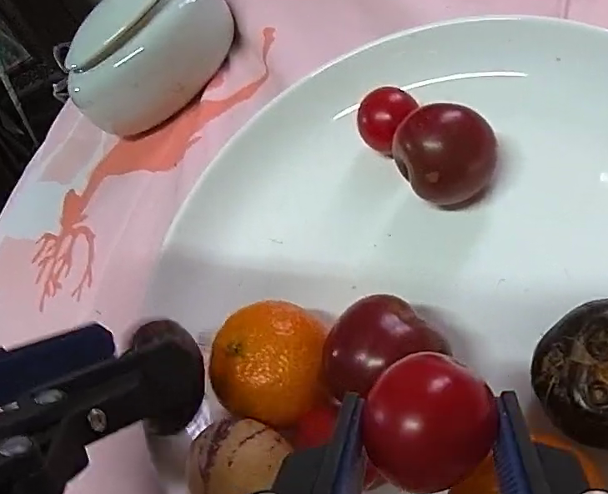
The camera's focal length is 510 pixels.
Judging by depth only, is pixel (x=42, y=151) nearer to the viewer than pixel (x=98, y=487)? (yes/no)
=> No.
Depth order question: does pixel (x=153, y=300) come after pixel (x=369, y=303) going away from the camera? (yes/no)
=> Yes.
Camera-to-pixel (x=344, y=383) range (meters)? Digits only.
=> 0.154
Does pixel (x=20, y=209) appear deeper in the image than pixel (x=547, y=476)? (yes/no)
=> Yes.
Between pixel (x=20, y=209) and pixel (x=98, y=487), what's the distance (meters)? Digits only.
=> 0.287
